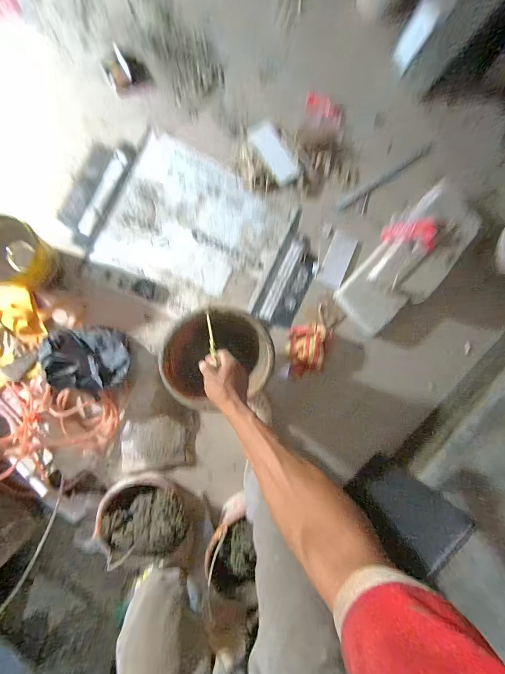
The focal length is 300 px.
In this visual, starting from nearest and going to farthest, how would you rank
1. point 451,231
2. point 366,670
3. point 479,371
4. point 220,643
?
point 366,670
point 220,643
point 451,231
point 479,371

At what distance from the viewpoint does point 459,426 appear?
3.305 ft

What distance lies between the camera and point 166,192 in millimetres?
1028

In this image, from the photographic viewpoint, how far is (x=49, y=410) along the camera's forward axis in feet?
2.965

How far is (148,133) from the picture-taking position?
1.029 m

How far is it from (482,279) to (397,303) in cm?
46.3

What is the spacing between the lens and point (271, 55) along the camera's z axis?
1.109 m

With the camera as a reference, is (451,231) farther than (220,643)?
Yes

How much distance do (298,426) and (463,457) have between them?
1.685 ft

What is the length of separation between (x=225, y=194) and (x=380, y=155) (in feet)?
2.174

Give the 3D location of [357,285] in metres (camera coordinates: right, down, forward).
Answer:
(0.362, -0.179, 1.030)

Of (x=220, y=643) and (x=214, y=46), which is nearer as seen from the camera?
(x=220, y=643)

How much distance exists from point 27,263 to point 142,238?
1.108 ft

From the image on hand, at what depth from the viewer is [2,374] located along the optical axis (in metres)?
0.896

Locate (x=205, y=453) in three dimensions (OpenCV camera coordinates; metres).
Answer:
(-0.169, 0.416, 1.061)

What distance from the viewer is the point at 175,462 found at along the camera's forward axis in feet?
3.281

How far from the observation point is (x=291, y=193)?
107.3 cm

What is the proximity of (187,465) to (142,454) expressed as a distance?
0.154 metres

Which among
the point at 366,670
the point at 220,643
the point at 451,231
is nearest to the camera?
the point at 366,670

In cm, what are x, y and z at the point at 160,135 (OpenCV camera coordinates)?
(-32.1, -70.1, 103.5)

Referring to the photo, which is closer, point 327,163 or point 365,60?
point 327,163

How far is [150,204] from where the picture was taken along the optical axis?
1020 mm

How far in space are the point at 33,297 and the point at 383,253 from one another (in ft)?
3.795
